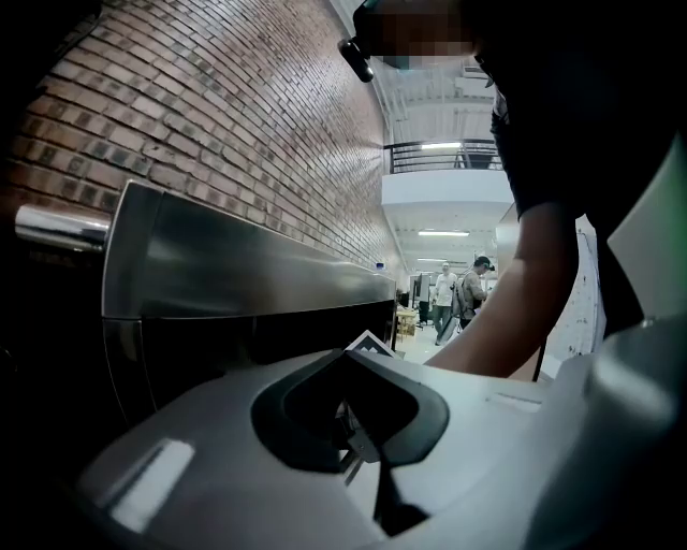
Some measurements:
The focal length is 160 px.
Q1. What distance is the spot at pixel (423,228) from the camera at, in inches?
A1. Around 138.3 in.

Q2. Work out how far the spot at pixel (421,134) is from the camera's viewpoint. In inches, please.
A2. Around 128.2 in.

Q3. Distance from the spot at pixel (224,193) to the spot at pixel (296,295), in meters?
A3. Around 0.575 m.

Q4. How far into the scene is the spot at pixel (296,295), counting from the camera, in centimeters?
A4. Around 17.4 cm.

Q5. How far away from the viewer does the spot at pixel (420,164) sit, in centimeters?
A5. Around 264.5 cm.

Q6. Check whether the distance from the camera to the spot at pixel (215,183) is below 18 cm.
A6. No.

